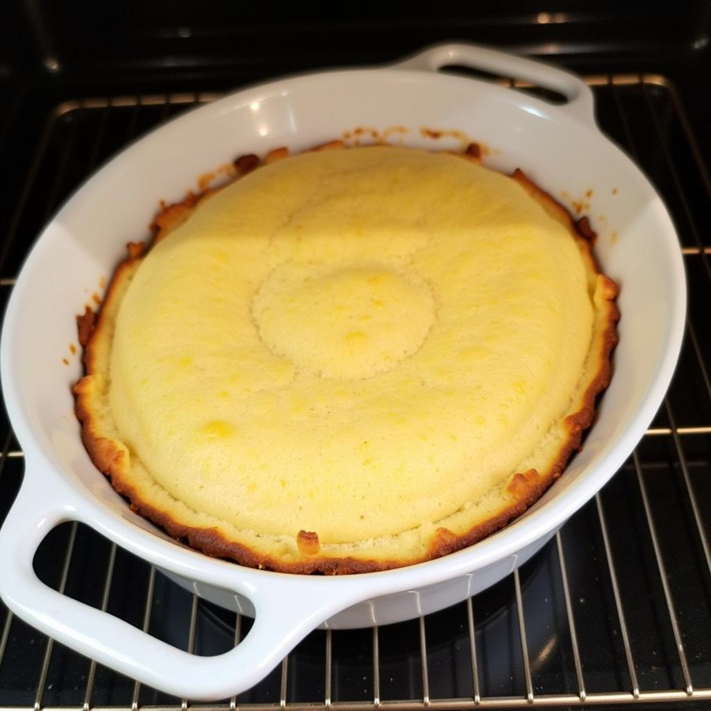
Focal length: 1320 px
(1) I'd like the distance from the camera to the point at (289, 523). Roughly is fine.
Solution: approx. 49 cm
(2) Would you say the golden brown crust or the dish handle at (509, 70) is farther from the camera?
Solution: the dish handle
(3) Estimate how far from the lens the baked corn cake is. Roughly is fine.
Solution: approx. 53 cm
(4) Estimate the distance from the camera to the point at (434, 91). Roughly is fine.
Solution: approx. 61 cm
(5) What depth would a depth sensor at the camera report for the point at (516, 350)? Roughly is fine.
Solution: approx. 52 cm
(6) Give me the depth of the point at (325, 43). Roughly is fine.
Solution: approx. 69 cm
